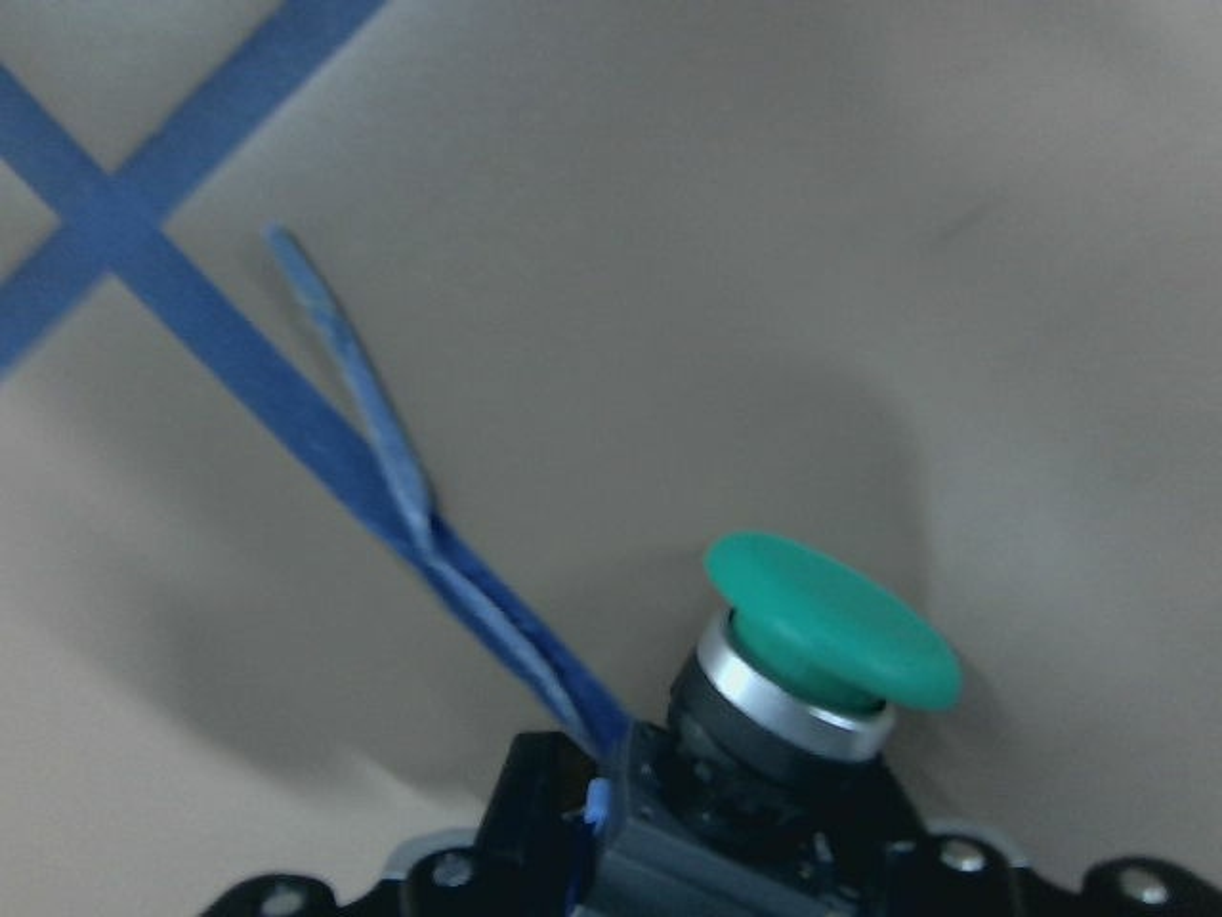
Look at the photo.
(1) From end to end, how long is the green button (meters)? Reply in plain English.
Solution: It's about 0.042m long.
